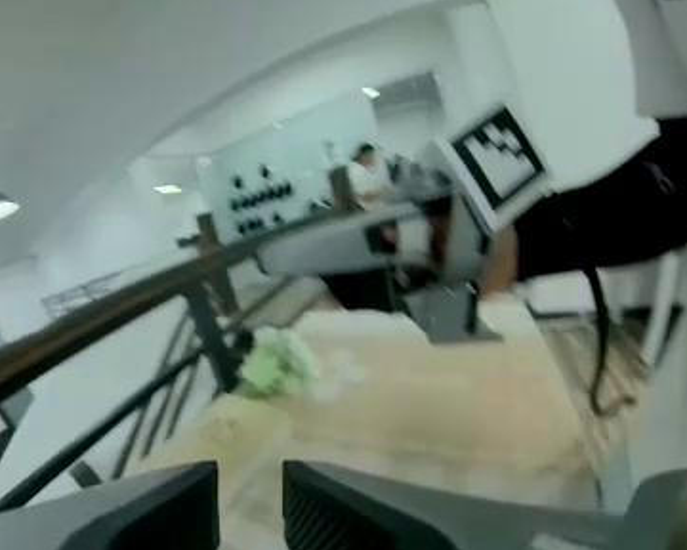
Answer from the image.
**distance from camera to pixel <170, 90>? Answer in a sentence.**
I'd estimate 2.01 m.

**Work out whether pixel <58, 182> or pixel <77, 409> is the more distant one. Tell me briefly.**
Looks like pixel <58, 182>.

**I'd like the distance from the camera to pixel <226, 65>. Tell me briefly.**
Roughly 1.90 m.

